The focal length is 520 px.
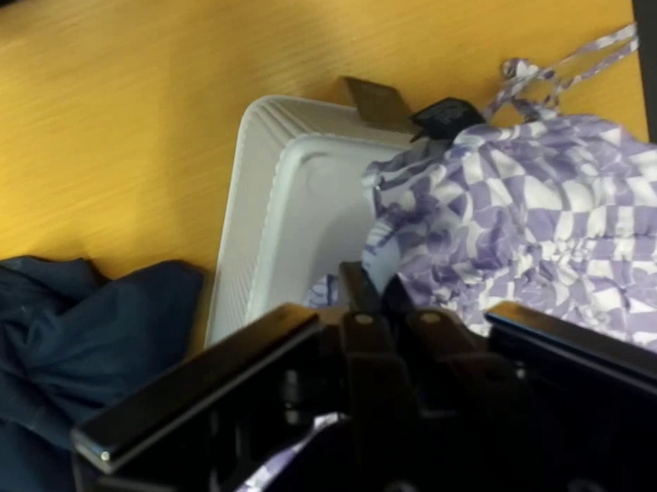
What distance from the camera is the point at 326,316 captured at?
0.142 m

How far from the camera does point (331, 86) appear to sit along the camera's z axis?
0.378 meters

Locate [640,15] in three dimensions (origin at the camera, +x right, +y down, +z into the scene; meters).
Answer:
(0.231, -0.173, 0.410)

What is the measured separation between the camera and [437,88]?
15.45 inches

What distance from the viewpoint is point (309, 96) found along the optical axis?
37.7 centimetres

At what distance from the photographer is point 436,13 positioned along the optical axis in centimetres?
37.7

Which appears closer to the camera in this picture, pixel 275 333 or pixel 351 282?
pixel 275 333

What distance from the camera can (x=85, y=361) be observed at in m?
0.353

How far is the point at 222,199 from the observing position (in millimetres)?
385

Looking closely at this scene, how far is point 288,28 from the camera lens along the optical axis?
1.185 feet

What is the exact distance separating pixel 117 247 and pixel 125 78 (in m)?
0.123

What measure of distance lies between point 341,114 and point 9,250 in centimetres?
26.3

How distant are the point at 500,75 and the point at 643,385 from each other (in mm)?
336

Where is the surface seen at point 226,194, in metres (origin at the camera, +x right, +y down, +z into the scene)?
(-0.077, -0.039, 0.385)

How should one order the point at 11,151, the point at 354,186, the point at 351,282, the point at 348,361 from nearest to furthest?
the point at 348,361 → the point at 351,282 → the point at 354,186 → the point at 11,151

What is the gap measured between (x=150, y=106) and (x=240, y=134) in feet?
0.220

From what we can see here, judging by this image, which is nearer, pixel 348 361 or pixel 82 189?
pixel 348 361

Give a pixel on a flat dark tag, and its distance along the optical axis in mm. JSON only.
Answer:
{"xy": [379, 104], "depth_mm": 350}
